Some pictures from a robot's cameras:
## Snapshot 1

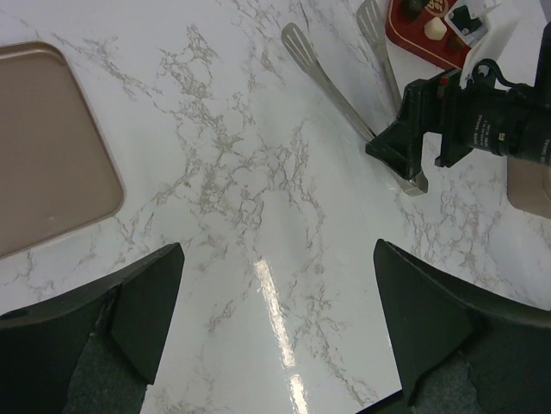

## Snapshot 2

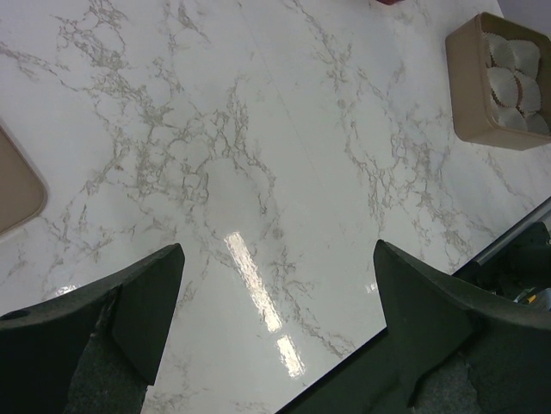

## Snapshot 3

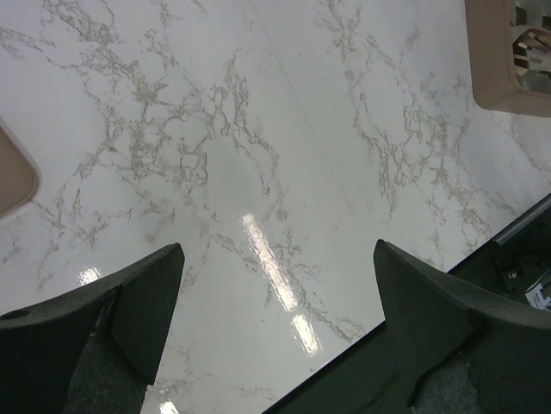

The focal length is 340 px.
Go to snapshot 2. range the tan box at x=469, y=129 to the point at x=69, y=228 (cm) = 53.6
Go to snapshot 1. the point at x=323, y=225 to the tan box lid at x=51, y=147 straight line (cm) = 29.6
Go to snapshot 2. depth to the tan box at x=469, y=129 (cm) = 50.5
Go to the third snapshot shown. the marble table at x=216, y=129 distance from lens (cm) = 34.7
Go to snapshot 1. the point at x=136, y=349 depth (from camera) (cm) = 10.2
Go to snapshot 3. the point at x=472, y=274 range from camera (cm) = 44.8
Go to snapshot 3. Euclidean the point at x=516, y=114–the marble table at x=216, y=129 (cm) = 46.4
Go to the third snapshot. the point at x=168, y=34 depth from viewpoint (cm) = 33.8
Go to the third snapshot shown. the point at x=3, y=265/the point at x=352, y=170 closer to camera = point at x=3, y=265
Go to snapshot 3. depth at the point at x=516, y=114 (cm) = 51.2
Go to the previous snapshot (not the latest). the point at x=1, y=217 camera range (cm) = 28.1
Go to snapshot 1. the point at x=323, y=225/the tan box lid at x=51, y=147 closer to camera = tan box lid at x=51, y=147
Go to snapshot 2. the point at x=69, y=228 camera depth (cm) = 30.2
